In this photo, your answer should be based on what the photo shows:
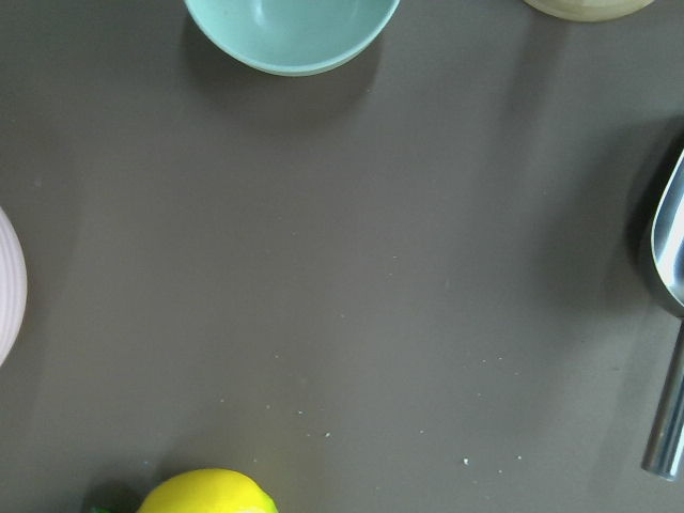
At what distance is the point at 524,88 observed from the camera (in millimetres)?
335

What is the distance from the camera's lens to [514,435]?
341 millimetres

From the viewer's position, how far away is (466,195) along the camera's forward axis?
338 millimetres

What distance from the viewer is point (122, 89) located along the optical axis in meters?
0.342

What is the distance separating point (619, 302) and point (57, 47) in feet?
1.399

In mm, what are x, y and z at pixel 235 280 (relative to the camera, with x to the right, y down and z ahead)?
(-75, 18, 344)

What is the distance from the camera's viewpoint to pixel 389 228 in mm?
340

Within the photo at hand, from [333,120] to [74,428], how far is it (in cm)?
28.3

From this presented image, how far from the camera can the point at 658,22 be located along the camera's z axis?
1.091ft

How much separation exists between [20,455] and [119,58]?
29.0 cm

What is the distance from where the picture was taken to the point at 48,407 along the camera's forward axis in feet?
1.145

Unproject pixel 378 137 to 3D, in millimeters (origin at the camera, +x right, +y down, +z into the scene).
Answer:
(24, -81, 339)

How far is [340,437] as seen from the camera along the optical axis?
0.344m

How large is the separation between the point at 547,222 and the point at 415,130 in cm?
11.0

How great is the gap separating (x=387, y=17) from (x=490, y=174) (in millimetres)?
123

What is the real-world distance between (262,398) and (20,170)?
0.233 meters

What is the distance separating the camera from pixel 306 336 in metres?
0.343

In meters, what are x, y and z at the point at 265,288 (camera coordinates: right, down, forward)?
(-0.054, 0.023, 0.343)
